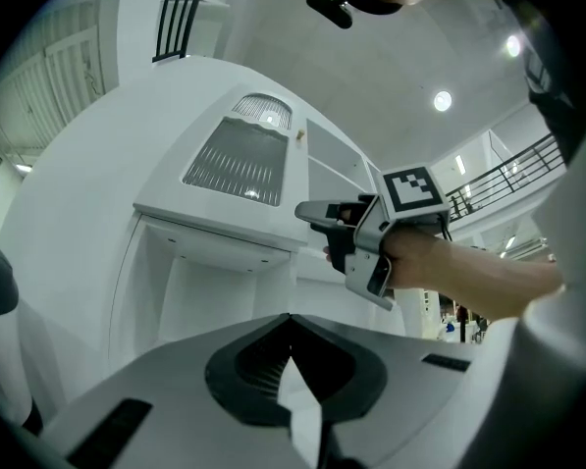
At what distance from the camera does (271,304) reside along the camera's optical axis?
1.017 feet

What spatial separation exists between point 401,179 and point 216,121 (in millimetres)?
405

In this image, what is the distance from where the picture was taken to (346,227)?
18.6 centimetres

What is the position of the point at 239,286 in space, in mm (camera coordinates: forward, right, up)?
(431, -165, -161)

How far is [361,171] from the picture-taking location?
70.2 cm

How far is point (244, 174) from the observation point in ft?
0.890

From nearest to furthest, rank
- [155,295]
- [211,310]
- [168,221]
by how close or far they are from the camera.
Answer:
[168,221]
[155,295]
[211,310]

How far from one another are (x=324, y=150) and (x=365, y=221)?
71.3 centimetres

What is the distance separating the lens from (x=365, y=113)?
3346mm

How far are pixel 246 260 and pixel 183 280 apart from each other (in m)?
0.231

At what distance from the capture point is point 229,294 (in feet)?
1.328

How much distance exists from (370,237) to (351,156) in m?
0.763

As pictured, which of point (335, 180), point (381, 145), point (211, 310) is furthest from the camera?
point (381, 145)

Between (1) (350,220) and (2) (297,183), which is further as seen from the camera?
(2) (297,183)

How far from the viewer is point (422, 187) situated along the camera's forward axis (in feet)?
0.395

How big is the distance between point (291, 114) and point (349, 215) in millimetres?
490

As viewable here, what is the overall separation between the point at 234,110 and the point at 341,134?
1.605 metres

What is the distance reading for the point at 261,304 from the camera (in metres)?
0.362

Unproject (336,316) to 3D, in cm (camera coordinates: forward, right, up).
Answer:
(57.7, 18.8, -35.3)

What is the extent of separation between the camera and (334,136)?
64.7cm

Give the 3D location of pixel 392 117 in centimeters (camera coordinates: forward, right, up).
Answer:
(323.1, 291.3, 345.2)

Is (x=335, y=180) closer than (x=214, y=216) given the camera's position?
No

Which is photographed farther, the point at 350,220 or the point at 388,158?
the point at 388,158
